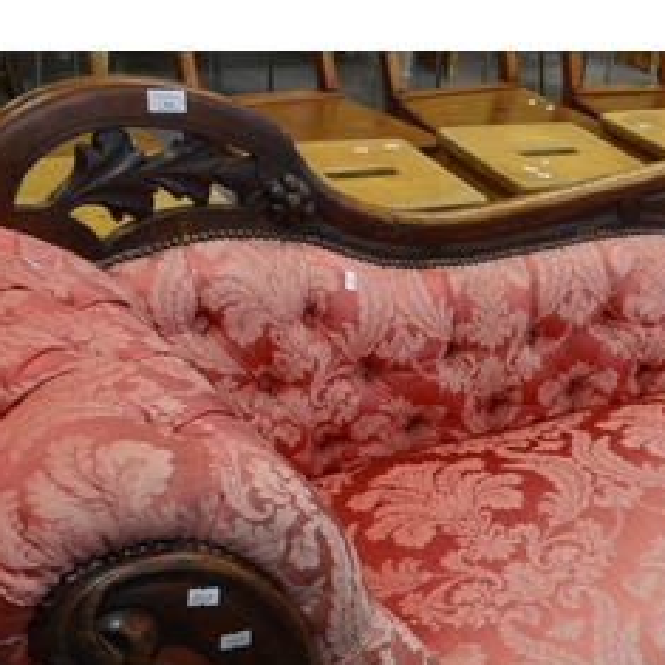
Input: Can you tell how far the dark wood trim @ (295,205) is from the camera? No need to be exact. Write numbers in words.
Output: Two hundred nine centimetres
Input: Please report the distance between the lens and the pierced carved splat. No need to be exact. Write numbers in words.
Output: Two hundred two centimetres
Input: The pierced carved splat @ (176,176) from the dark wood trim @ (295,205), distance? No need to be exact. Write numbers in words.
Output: Sixteen centimetres
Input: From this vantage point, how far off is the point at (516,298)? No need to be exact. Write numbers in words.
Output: Two hundred twenty-eight centimetres
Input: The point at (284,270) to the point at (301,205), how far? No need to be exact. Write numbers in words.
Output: Nine centimetres
